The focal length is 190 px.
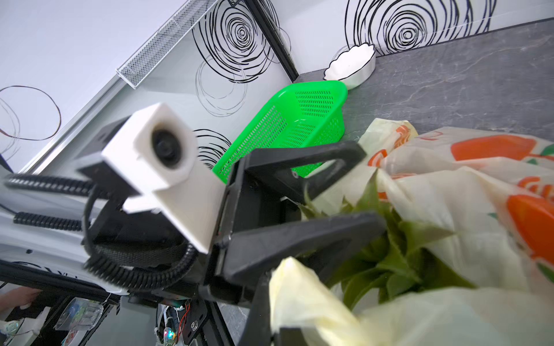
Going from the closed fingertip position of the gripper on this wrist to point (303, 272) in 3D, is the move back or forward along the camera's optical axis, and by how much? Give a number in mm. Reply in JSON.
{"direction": "back", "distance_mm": 17}

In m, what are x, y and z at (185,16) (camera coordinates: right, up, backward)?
(-0.253, 0.426, -0.566)

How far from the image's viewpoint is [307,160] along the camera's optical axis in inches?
4.93

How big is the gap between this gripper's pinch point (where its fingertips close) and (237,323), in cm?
33.0

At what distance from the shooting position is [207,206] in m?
0.129

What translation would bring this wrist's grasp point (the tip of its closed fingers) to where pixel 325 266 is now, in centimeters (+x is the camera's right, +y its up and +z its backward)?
(2.9, 0.1, -1.3)

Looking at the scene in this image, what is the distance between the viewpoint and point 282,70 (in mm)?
827

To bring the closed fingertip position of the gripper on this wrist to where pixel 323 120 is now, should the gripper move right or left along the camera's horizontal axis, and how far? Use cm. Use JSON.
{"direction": "right", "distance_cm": 9.9}

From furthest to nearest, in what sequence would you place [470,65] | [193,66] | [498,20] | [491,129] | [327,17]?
[193,66] > [327,17] > [498,20] > [470,65] > [491,129]

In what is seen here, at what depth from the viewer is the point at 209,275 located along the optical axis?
111 millimetres

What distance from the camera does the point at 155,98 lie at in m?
0.603

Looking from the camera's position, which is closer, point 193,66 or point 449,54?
point 449,54

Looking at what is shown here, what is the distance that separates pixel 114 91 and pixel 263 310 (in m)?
0.676

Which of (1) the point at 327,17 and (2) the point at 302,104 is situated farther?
(1) the point at 327,17

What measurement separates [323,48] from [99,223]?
2.496 ft

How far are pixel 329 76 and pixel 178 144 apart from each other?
0.579 m

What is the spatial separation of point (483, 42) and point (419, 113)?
0.178 meters

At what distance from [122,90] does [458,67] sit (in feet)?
2.654

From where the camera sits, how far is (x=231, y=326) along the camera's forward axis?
0.351 m

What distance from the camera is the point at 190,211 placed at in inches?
4.52

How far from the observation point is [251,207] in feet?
0.446

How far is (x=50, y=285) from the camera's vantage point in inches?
21.84

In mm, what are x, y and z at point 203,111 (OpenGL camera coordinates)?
(-242, 203, -691)

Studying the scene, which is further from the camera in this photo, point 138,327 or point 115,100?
point 115,100

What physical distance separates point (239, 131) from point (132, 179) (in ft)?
2.342

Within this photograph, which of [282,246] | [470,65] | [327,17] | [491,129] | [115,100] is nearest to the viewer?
[282,246]

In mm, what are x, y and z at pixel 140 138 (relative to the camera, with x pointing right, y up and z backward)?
(-58, 14, -86)
